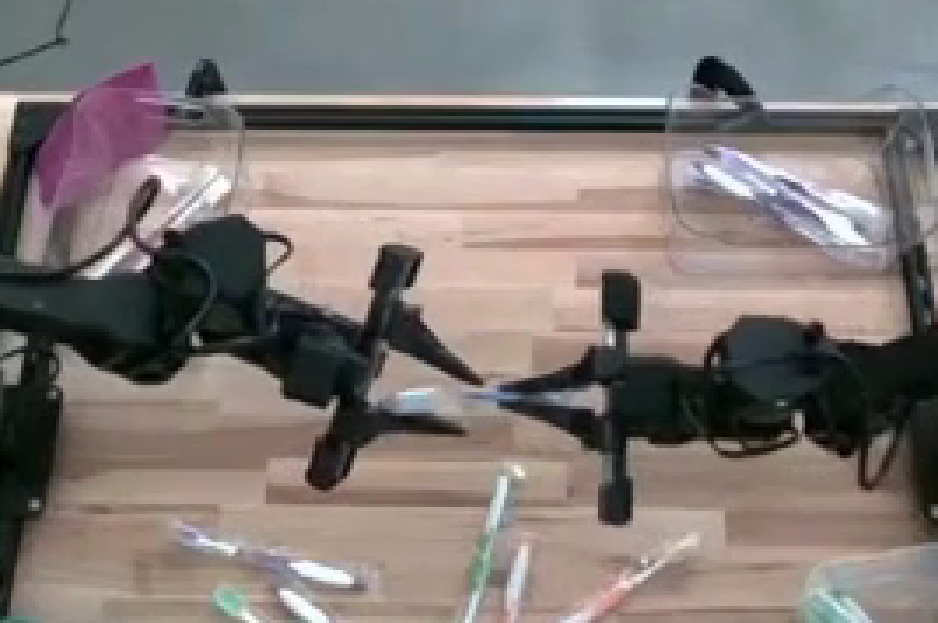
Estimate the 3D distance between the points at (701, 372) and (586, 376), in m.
0.084
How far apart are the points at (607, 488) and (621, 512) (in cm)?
2.0
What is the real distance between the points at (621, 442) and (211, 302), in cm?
31.5
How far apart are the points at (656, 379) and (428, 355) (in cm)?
15.9
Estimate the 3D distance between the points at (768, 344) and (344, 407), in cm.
29.5
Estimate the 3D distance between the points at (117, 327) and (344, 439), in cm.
17.7
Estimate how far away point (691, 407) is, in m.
0.807
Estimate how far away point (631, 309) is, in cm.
82.3
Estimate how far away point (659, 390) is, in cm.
75.6
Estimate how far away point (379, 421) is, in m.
0.789
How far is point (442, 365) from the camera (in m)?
0.787
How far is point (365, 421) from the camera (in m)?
0.782
